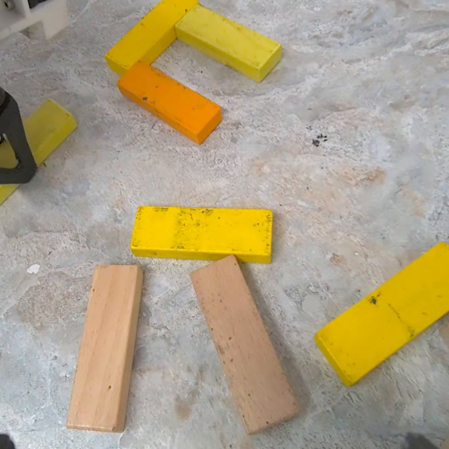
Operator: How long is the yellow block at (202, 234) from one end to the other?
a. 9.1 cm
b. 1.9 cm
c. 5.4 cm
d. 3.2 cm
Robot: a
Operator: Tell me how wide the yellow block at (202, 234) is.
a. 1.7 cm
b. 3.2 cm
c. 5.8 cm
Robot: b
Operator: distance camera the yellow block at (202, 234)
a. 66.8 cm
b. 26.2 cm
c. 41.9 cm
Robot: b
